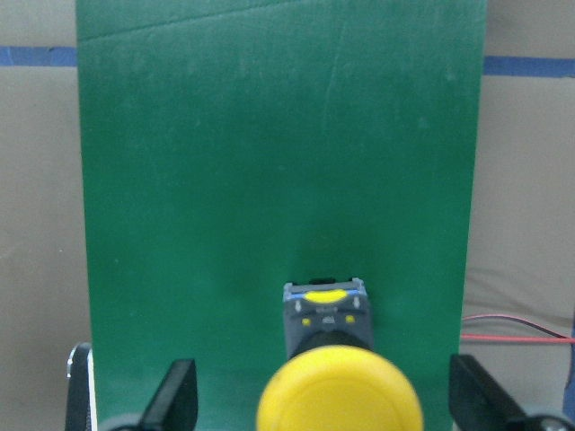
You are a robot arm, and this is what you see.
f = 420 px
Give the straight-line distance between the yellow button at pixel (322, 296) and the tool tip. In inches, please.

Approximately 1.2 inches

